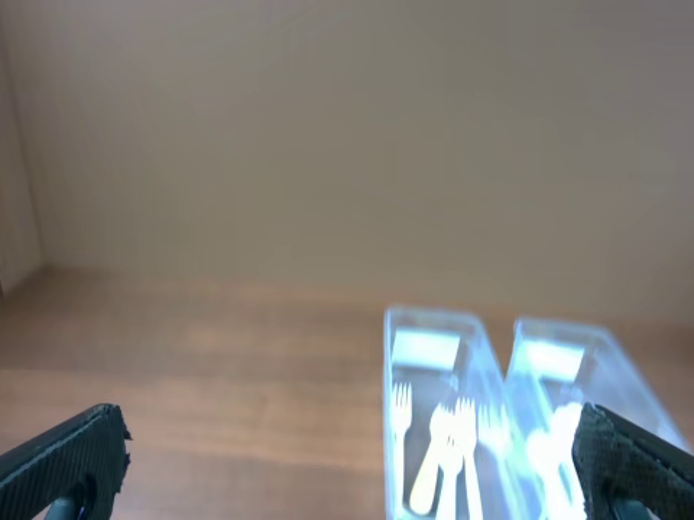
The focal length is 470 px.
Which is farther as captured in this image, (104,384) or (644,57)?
(644,57)

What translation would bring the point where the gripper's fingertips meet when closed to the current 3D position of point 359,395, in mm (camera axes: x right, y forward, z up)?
(16, 534, -147)

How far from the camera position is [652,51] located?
0.66 m

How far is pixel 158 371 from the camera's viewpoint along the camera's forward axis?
635 millimetres

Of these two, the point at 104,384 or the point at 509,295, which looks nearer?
the point at 104,384

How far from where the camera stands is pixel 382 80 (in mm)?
685

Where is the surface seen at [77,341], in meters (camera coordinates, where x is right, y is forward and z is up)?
(-0.389, 0.677, -0.118)

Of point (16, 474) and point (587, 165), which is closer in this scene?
point (16, 474)

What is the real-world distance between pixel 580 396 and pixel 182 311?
618mm

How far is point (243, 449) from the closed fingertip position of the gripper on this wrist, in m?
0.49

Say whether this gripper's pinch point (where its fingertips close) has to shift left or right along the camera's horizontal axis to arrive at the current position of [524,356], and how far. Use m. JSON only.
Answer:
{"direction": "right", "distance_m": 0.251}

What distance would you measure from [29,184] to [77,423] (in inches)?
33.96

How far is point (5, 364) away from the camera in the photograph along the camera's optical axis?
0.62 metres

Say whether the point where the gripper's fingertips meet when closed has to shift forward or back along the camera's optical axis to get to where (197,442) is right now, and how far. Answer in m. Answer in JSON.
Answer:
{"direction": "forward", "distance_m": 0.442}

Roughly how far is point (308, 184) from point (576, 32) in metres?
0.45

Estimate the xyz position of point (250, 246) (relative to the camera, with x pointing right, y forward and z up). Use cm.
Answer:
(-16.8, 82.3, 2.4)

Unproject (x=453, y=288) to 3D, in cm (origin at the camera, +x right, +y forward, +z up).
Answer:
(19.4, 85.4, -5.1)

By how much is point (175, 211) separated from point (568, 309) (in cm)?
73.0

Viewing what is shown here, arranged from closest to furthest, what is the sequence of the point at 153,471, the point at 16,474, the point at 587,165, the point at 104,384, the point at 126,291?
the point at 16,474 → the point at 153,471 → the point at 104,384 → the point at 587,165 → the point at 126,291

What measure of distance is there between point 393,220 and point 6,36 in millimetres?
635

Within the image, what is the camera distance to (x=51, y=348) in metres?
0.66

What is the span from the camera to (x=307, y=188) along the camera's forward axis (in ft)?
2.53

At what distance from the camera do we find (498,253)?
0.82m

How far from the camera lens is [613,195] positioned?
0.76 metres

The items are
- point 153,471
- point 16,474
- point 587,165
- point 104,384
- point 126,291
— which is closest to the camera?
point 16,474

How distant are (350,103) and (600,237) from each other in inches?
19.01

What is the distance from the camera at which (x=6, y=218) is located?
76.3cm
